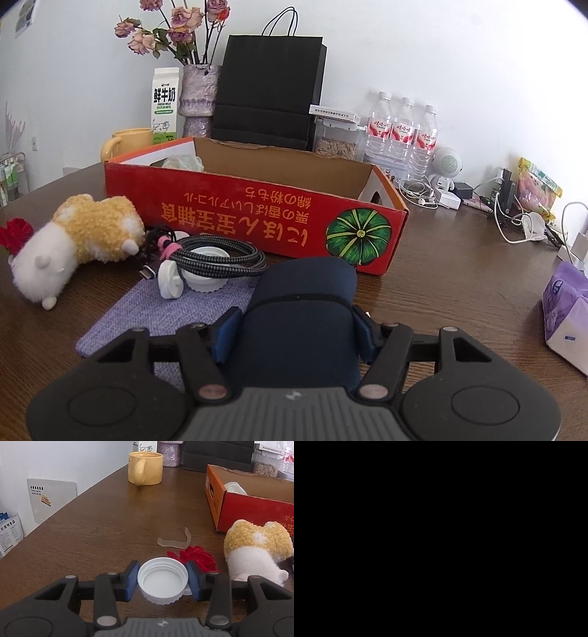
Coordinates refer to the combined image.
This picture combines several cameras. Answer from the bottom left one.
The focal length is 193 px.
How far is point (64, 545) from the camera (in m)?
0.25
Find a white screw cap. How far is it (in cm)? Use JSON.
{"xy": [162, 575], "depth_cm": 13.2}
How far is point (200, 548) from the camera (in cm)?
19.8
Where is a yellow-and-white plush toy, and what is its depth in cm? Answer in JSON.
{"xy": [254, 549], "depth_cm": 19.7}
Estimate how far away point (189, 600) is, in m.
0.19
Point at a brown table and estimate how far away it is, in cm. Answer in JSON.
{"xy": [88, 531], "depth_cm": 29.2}
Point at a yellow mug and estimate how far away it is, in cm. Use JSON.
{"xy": [145, 472], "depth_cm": 48.2}
